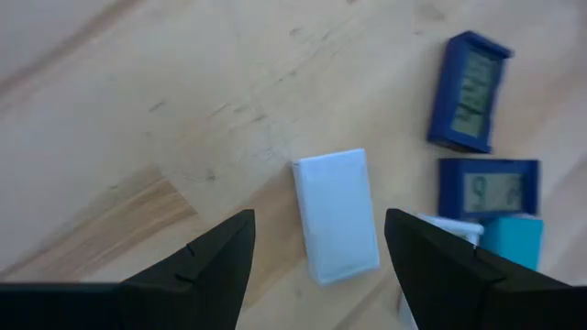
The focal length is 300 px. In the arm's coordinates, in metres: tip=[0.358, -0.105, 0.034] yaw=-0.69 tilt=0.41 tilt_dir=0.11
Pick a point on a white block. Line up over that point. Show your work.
White block: pixel (331, 175)
Where the gripper would land: (297, 204)
Error right in the image ~ 0.015 m
Error up in the image ~ 0.014 m
Image right, in the arm's axes = (cos(yaw), sin(yaw)) = (cos(-0.69), sin(-0.69)) = (0.771, -0.637)
Image up, in the arm's axes = (-sin(yaw), cos(yaw)) = (0.637, 0.771)
Move = error right * image right + error up * image up = 0.015 * (0.771, -0.637) + 0.014 * (0.637, 0.771) = (0.020, 0.001) m
Target = tip + move = (0.358, -0.105) + (0.020, 0.001) = (0.378, -0.104) m
Distance to move = sqrt(0.020**2 + 0.001**2) = 0.02002 m
Lined up to begin with (within 0.02 m)? 0.02002 >= 0.02, so no
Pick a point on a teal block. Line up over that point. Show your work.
Teal block: pixel (512, 236)
Where the gripper would land: (297, 204)
Error right in the image ~ 0.130 m
Error up in the image ~ -0.026 m
Image right, in the arm's axes = (cos(yaw), sin(yaw)) = (cos(-0.69), sin(-0.69)) = (0.771, -0.637)
Image up, in the arm's axes = (-sin(yaw), cos(yaw)) = (0.637, 0.771)
Move = error right * image right + error up * image up = 0.130 * (0.771, -0.637) + (-0.026) * (0.637, 0.771) = (0.084, -0.103) m
Target = tip + move = (0.358, -0.105) + (0.084, -0.103) = (0.442, -0.208) m
Distance to move = sqrt(0.084**2 + (-0.103)**2) = 0.133 m
Lined up to begin with (within 0.02 m)? 0.133 >= 0.02, so no
